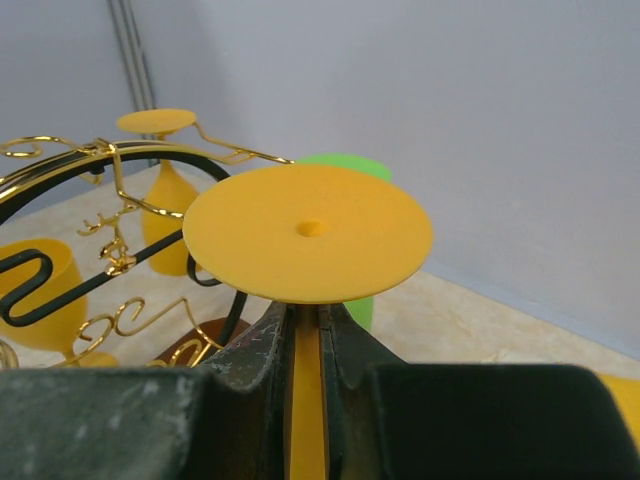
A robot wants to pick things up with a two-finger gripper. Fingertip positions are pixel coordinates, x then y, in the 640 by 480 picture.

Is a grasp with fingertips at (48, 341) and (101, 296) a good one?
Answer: No

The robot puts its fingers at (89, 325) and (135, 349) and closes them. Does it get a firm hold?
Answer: Yes

